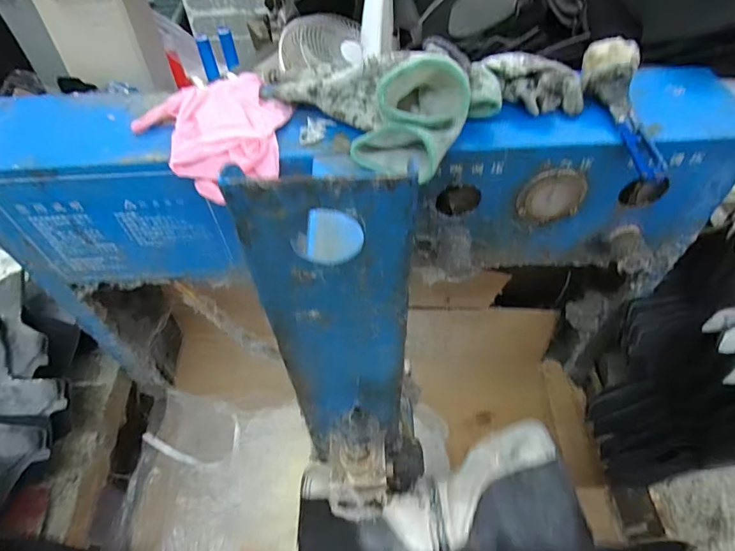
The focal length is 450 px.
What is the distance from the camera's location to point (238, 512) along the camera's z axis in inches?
23.71

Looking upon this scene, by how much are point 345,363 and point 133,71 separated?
91.0cm

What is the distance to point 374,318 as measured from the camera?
18.8 centimetres

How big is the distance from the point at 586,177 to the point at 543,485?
0.260 metres

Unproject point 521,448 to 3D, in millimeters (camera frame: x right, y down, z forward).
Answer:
(133, 150, 386)

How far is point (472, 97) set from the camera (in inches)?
14.01

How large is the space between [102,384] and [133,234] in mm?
308

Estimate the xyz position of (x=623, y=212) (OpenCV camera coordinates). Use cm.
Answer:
(23.9, -5.9, 41.8)

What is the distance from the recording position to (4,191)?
373 millimetres

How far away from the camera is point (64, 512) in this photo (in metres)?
0.524

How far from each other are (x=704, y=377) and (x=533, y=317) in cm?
23.1

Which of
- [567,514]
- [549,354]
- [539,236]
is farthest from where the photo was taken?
[549,354]

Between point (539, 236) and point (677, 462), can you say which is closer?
point (539, 236)

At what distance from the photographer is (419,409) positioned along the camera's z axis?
66.1cm

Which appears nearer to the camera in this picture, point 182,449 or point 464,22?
point 464,22

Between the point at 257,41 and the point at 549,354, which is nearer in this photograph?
the point at 549,354

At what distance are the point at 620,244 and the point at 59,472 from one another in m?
0.677

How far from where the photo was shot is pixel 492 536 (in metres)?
0.373

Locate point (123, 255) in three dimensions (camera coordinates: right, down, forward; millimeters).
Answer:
(-241, -20, 442)

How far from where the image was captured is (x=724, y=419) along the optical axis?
0.447 m

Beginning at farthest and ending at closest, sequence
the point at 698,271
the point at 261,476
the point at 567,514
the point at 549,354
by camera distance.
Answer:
the point at 549,354 → the point at 261,476 → the point at 698,271 → the point at 567,514

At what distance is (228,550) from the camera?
1.893 feet

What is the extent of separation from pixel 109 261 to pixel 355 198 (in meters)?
0.401
